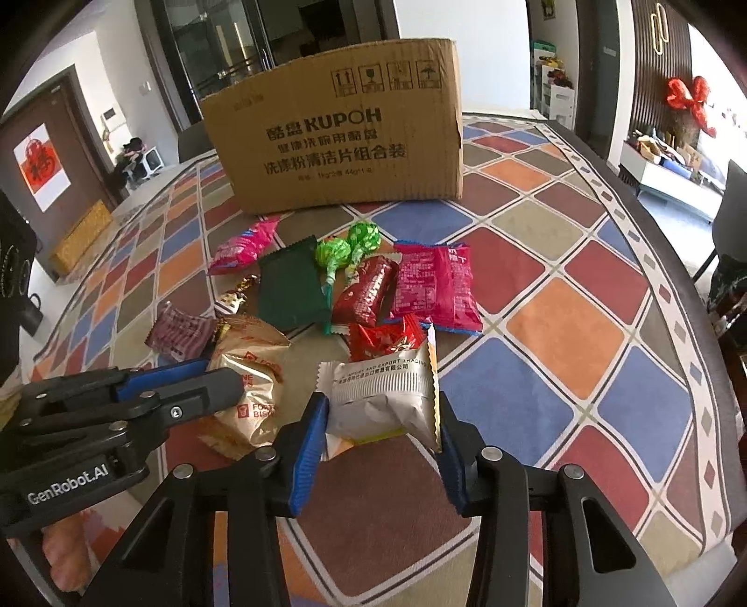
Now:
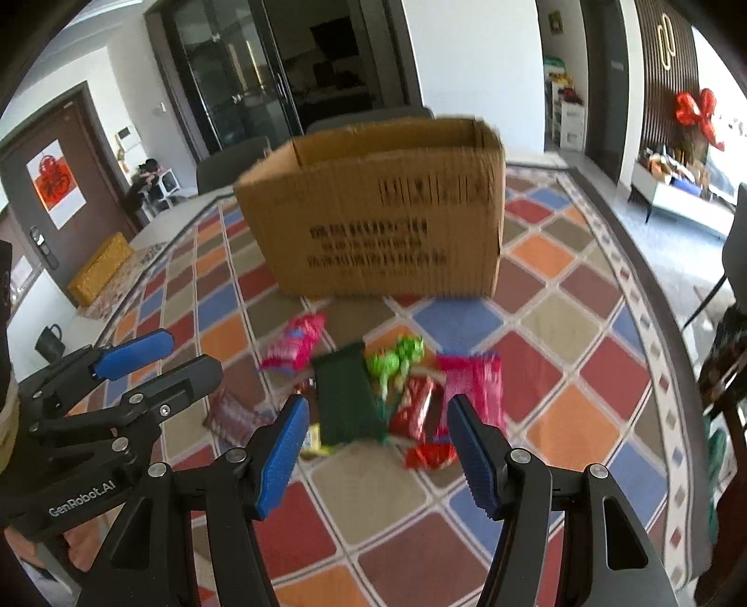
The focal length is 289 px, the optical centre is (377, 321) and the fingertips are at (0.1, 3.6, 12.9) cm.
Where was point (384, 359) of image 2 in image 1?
[332, 244]
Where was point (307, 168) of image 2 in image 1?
[266, 71]
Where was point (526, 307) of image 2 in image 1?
[498, 210]
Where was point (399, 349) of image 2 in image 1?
[351, 236]
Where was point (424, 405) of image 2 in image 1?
[375, 284]
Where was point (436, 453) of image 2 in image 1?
[387, 334]
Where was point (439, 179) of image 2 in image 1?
[389, 65]
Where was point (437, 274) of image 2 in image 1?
[396, 169]
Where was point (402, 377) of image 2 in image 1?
[354, 266]
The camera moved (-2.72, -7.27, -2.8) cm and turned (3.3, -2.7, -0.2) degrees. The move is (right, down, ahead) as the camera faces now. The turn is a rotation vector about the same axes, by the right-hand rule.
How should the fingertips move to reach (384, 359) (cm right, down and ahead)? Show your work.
Same point in image 1: (332, 244)
Lens distortion: small
Corrected for the turn = (332, 244) rotated by (-3.3, 2.7, 0.2) degrees = (347, 262)
Disparity in y = 262 - 359 = -97 px
Pixels from centre = 262 - 321 = -59 px
Depth = (focal length · move down - pixels from centre · move ahead) / disparity = (289 · (-7.27) - (-59) · (-2.8)) / (-97) = (-2101.03 - 165.2) / (-97) = -2266.23 / (-97) = 23.4 cm
Right of the camera = (x - centre x) · depth / focal length = (384 - 377) · 23.4 / 289 = 0.6 cm
Down from the camera = (y - centre y) · depth / focal length = (359 - 321) · 23.4 / 289 = 3.1 cm
From the fingertips = (right, down, depth) - fingertips = (0.6, 3.1, 23.4) - (0.1, 3.6, 12.9) = (0.5, -0.5, 10.5) cm
Between the fingers? no
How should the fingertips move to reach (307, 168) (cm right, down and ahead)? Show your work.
Same point in image 1: (266, 71)
Lens distortion: too large to triangulate
Depth by eye ≈ 19.3 cm
Right of the camera ≈ -5.4 cm
Down from the camera ≈ -11.7 cm
From the fingertips = (right, down, depth) - fingertips = (-5.4, -11.7, 19.3) - (0.1, 3.6, 12.9) = (-5.5, -15.3, 6.4) cm
Between the fingers? no
